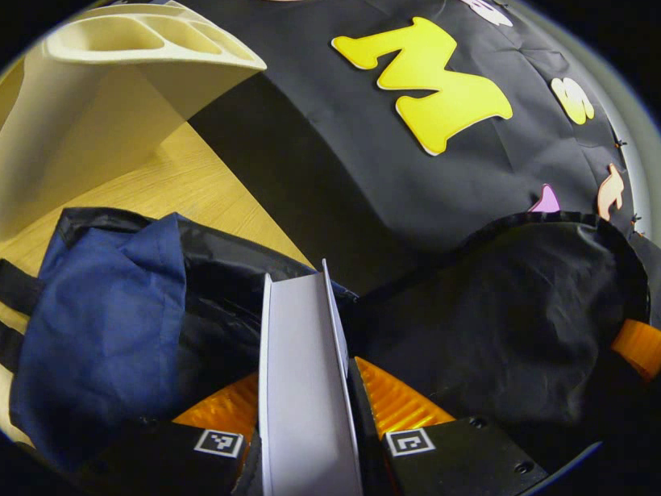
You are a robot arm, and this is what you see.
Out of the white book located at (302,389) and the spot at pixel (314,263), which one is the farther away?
the spot at pixel (314,263)
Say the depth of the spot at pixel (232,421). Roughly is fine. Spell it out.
seven centimetres
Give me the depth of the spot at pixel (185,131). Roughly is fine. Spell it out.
thirty-nine centimetres
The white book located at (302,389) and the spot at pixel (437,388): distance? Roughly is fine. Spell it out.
eleven centimetres
